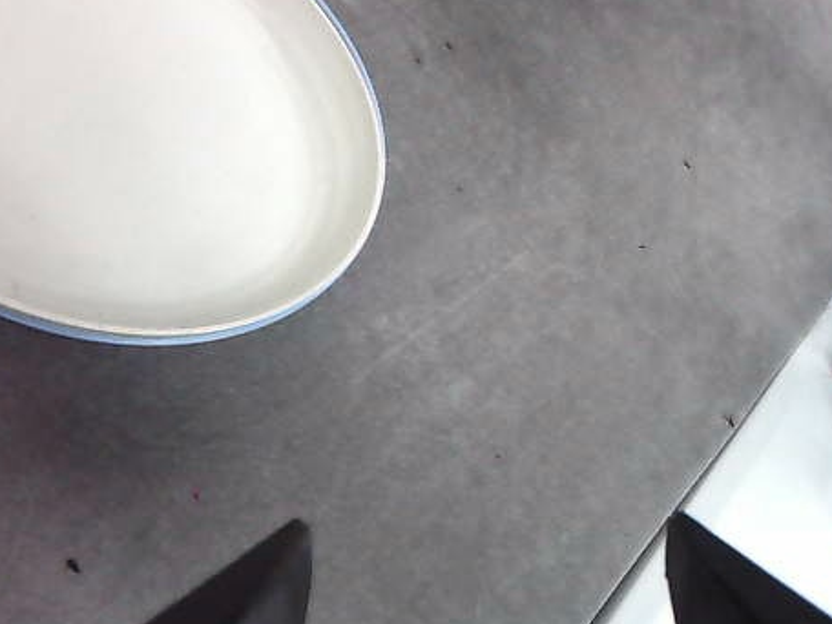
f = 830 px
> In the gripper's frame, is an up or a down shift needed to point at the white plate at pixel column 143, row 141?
Up
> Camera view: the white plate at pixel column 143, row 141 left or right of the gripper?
Left
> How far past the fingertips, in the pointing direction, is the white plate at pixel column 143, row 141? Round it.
0.21m
